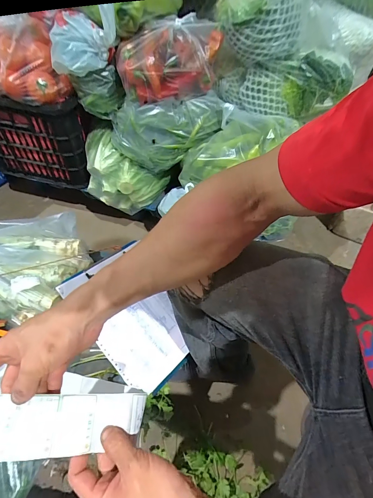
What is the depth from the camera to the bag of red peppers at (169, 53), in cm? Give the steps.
Edge pixels: (116, 53), (217, 53)
Physical size parallel to the image plane ≈ 23.4 cm
Size in the image = 217 − 116 = 101 px
Focal length ≈ 280 px
Distance from the camera = focal length × physical size / size in the image = 280 × 23.4 / 101 = 64.9 cm
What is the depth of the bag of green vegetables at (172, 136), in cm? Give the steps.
Edge pixels: (112, 124), (221, 124)
Physical size parallel to the image plane ≈ 28.6 cm
Size in the image = 221 − 112 = 109 px
Distance from the camera = focal length × physical size / size in the image = 280 × 28.6 / 109 = 73.5 cm
